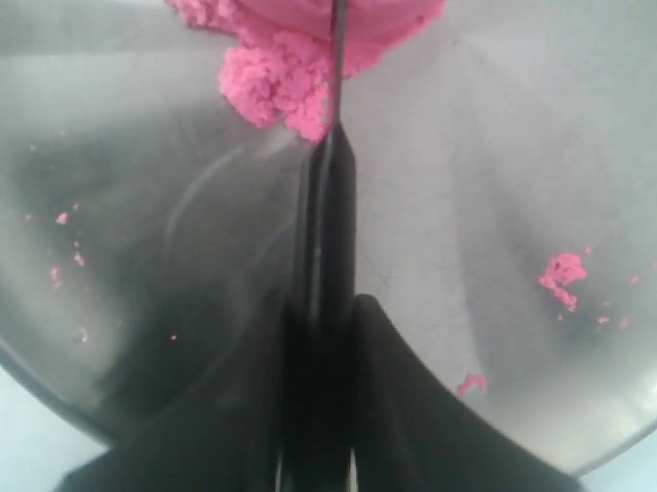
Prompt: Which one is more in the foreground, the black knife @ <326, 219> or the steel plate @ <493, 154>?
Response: Closer: the black knife

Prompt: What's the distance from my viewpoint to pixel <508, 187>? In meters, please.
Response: Approximately 0.145 m.

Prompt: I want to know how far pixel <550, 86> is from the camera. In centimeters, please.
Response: Maybe 14.6 cm.

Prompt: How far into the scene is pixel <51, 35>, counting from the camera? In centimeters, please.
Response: Maybe 11.5 cm.

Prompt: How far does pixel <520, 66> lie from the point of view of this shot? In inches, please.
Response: Depth: 5.7 in.

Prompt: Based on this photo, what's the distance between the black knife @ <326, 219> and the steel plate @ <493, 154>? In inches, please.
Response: Straight line: 2.3 in.

